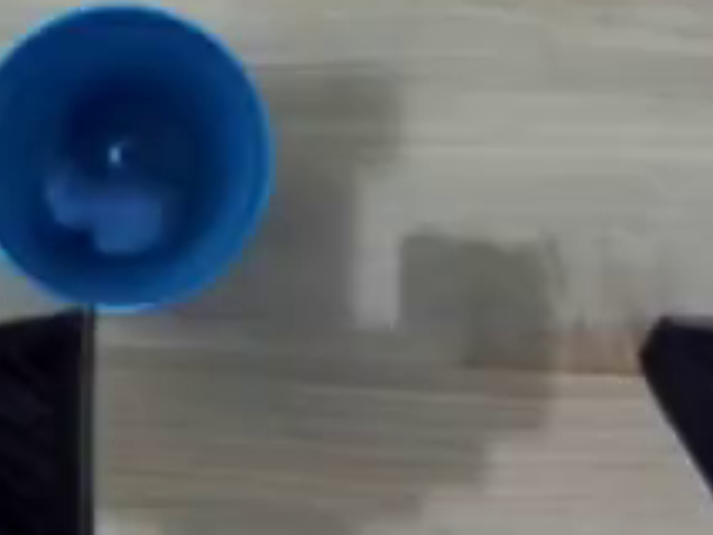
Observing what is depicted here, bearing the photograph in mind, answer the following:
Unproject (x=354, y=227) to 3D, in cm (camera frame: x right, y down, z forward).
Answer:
(-0.1, -1.3, 41.1)

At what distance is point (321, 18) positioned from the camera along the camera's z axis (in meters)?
0.408

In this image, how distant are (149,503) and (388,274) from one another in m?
0.109

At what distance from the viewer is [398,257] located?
0.414 meters

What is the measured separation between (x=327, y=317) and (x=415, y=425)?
45 mm

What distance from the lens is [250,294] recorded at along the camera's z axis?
404 mm

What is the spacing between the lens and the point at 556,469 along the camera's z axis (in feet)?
1.392

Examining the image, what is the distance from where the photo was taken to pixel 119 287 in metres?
0.323

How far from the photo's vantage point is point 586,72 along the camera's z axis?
0.425 metres

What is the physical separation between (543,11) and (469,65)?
30mm

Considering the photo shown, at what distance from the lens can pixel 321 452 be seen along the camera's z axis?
40.9 cm

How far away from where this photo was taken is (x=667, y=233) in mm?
430

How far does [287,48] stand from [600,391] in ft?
0.498

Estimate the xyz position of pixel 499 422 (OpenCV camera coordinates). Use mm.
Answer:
(45, 50, 420)

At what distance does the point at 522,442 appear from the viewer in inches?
16.61

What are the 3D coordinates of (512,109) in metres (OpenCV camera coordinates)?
(0.049, -0.052, 0.420)

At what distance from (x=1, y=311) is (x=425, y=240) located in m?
0.141
